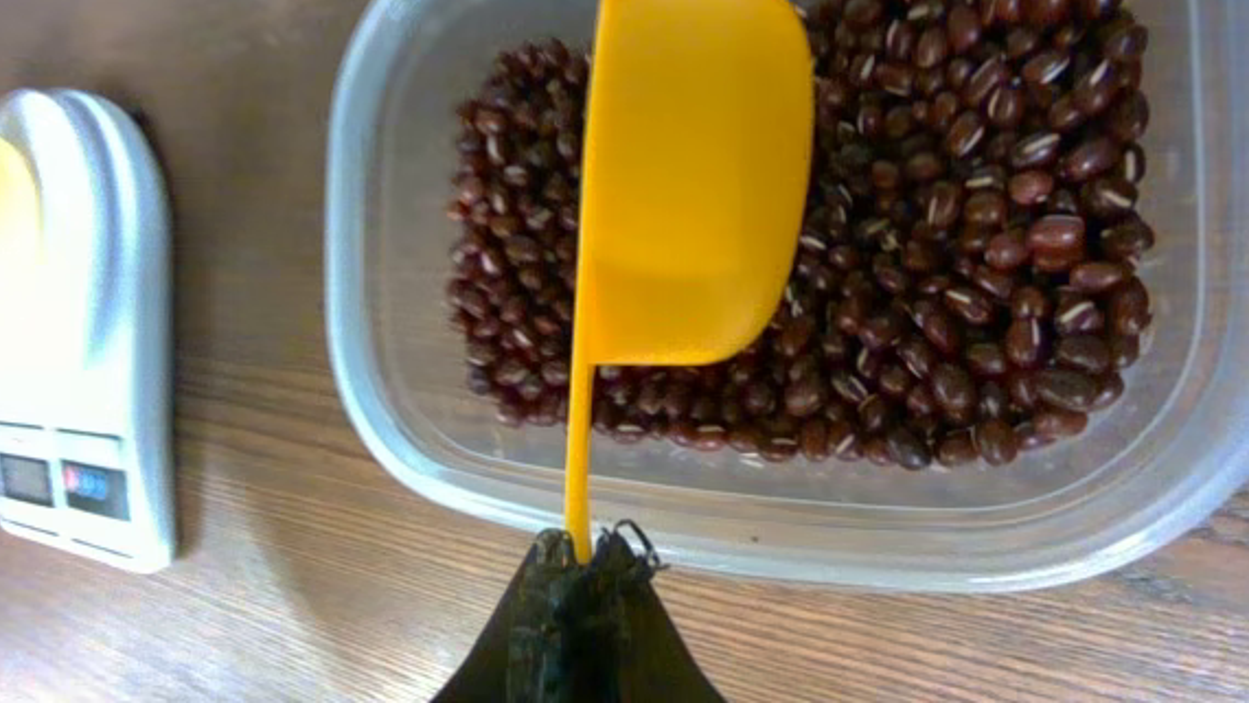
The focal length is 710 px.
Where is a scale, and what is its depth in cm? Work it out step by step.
Position in the image: (77, 386)
Edge pixels: (70, 90), (77, 552)
Size in pixels = √((77 - 70)² + (552 - 90)²) = 462 px
Real size ≈ 21.9 cm
Distance = focal length × real size / size in pixels = 710 × 21.9 / 462 = 33.7 cm
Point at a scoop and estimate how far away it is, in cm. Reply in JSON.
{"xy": [700, 104], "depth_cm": 10.2}
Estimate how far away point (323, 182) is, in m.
0.275
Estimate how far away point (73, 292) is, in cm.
30.2
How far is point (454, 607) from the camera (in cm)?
23.4
